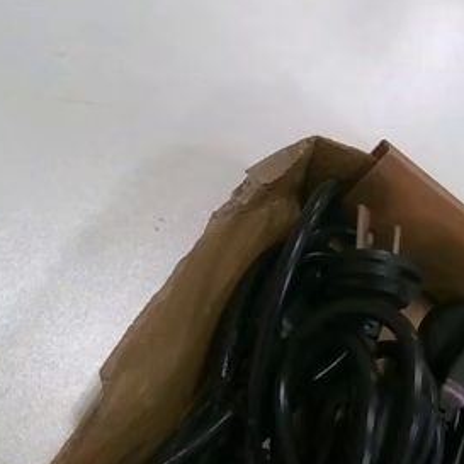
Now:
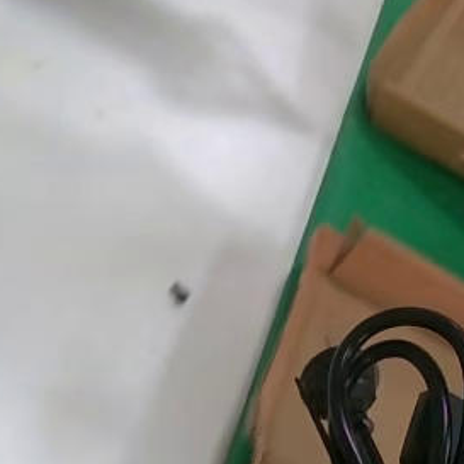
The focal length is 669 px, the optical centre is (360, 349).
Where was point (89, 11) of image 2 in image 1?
out of view
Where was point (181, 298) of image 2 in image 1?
out of view
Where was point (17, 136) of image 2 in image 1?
out of view
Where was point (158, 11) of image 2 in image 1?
out of view
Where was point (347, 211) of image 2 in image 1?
out of view
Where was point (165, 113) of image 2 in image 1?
out of view
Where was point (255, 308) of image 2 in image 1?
out of view
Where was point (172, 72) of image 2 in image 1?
out of view
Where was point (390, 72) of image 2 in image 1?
out of view
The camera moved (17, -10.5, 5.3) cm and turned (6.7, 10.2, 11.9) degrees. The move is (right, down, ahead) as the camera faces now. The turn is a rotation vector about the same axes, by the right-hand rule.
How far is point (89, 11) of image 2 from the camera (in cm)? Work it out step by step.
Match in image 1: out of view, so can't triangulate
Estimated depth: about 47.2 cm
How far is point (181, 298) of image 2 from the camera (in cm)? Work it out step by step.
Match in image 1: out of view, so can't triangulate
Estimated depth: about 40.5 cm
